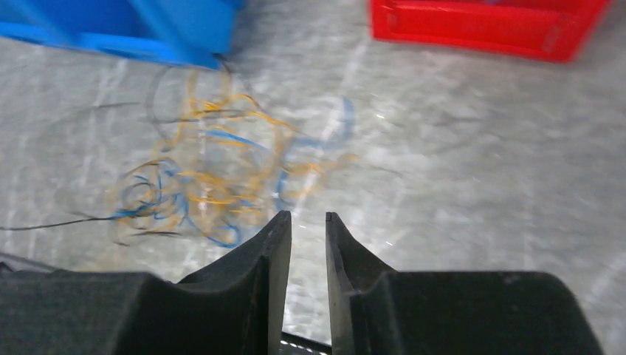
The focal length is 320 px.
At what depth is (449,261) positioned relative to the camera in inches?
9.60

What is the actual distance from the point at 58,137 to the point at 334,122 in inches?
14.93

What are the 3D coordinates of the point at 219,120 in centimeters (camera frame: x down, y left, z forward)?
(-5.4, 9.6, 31.1)

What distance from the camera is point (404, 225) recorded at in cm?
25.4

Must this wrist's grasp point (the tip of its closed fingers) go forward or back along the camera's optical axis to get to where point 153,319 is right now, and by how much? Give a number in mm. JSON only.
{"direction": "back", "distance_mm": 117}

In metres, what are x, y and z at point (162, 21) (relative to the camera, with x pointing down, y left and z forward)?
(-0.105, 0.107, 0.216)

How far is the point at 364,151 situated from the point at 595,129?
0.496ft

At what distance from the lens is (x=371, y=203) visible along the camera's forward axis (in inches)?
10.33

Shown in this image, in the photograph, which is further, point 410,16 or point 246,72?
point 246,72

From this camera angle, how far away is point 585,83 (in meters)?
0.201

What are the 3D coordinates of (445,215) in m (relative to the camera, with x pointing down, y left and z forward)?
(0.030, -0.096, 0.241)

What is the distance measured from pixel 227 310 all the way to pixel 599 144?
0.819ft

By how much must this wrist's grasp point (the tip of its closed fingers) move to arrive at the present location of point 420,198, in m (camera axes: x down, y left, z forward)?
(-0.001, -0.084, 0.098)

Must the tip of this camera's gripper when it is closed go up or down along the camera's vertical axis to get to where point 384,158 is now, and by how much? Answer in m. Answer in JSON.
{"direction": "up", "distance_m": 0.032}

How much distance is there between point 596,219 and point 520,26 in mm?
133

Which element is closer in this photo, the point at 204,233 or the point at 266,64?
the point at 266,64

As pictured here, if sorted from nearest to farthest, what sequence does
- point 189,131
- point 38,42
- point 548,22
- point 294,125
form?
point 548,22, point 294,125, point 189,131, point 38,42

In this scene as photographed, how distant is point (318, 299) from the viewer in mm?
290

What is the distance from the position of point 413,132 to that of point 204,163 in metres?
0.205

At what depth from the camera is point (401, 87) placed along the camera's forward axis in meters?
0.244

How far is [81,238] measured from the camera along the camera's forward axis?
41.5 cm

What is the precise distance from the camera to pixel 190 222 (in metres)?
0.340

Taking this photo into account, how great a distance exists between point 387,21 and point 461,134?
94mm

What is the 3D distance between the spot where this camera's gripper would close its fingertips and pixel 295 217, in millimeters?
143

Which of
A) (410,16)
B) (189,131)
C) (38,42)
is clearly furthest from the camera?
(38,42)

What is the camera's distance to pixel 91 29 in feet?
0.989

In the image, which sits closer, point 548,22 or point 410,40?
point 548,22
